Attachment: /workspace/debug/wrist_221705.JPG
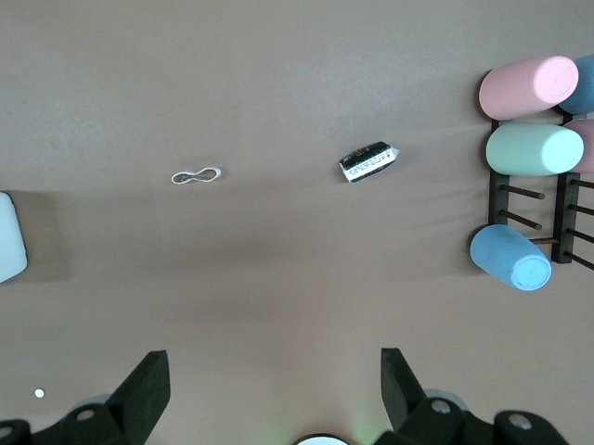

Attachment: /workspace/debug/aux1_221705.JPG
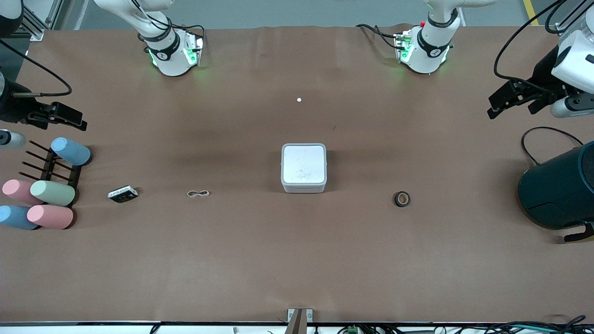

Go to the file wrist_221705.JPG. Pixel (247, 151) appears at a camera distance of fifty-six centimetres.
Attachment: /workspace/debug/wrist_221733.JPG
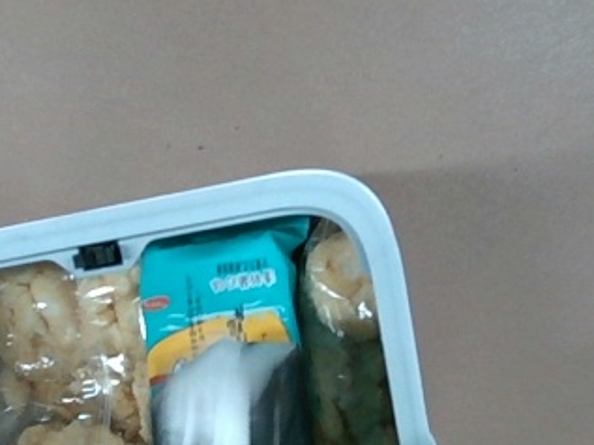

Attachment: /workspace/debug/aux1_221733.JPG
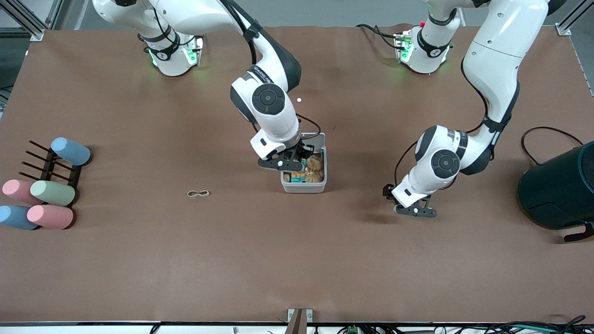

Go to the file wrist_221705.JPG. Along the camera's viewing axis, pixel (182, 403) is sixty-eight centimetres out.
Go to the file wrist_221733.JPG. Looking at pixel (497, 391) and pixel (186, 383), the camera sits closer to pixel (186, 383).
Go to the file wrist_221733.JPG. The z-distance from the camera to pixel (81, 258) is eighteen centimetres.
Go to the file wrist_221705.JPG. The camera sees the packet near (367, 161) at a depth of fifty-two centimetres.
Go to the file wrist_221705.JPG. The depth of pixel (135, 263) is sixty-one centimetres.
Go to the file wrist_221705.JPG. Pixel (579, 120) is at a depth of fifty-one centimetres.
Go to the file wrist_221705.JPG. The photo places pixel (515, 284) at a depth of forty-seven centimetres.
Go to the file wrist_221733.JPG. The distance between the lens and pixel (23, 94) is twenty-nine centimetres.
